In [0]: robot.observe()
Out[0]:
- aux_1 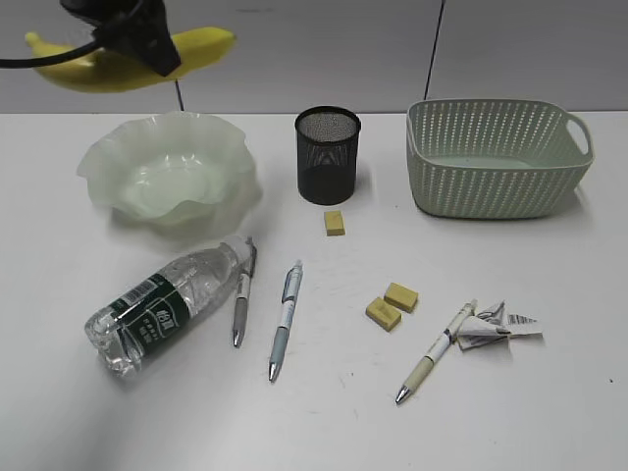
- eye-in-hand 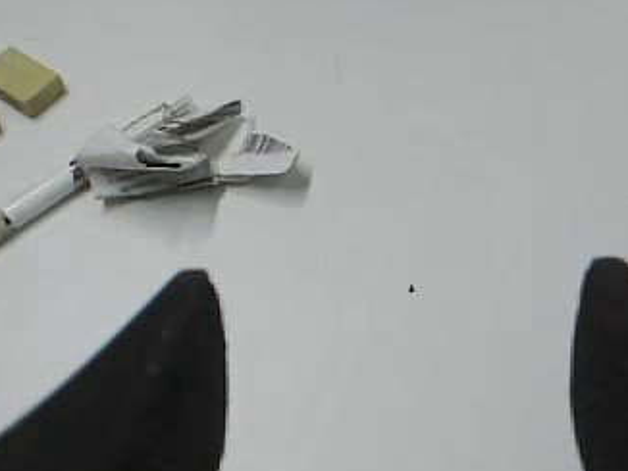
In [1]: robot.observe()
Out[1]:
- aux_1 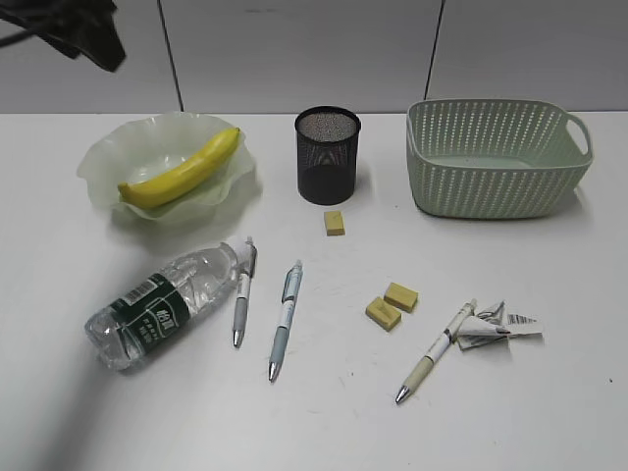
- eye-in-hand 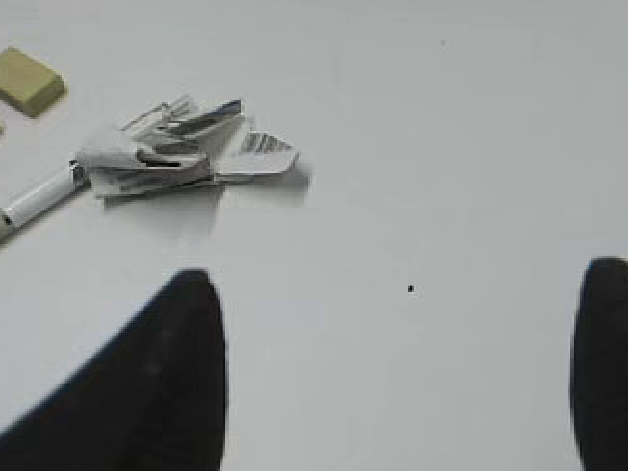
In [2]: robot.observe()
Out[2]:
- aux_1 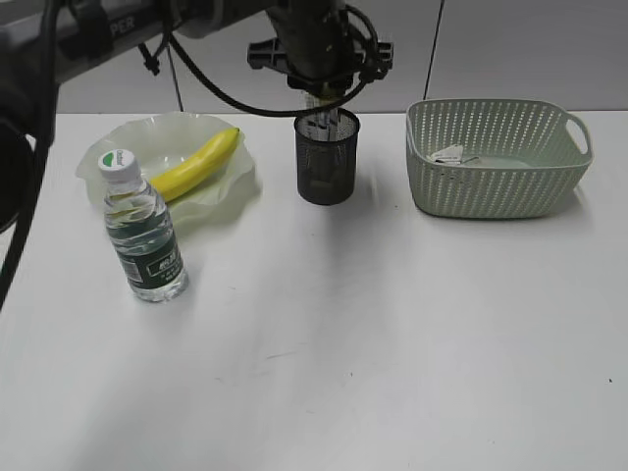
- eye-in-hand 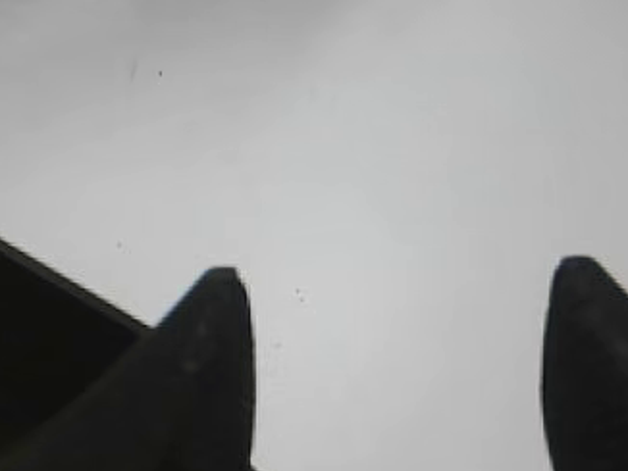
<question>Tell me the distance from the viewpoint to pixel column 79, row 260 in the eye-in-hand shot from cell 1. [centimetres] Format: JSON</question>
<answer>{"result_cm": 40.0}</answer>
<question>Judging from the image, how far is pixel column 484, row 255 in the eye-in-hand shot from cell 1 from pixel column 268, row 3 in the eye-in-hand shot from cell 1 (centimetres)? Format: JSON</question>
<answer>{"result_cm": 18.1}</answer>
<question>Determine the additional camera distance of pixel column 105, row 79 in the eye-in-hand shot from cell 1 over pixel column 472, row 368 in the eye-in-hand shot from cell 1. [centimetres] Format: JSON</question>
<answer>{"result_cm": 9.3}</answer>
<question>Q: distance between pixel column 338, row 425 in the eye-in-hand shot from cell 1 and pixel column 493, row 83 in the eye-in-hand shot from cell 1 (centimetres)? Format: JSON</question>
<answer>{"result_cm": 17.9}</answer>
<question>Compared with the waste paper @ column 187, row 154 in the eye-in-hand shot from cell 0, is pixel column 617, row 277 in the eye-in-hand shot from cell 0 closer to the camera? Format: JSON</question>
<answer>{"result": true}</answer>
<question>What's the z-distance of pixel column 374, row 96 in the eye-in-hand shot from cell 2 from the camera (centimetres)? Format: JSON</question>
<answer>{"result_cm": 41.7}</answer>
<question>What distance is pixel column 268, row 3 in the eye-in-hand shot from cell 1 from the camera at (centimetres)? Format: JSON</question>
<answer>{"result_cm": 47.5}</answer>
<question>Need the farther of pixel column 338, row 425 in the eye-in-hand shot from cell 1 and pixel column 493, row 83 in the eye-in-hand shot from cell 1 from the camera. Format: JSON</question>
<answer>{"result": "pixel column 493, row 83 in the eye-in-hand shot from cell 1"}</answer>
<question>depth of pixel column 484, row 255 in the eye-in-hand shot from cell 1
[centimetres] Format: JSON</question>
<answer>{"result_cm": 38.5}</answer>
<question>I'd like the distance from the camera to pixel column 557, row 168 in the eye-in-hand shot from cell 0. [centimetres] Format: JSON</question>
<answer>{"result_cm": 40.5}</answer>
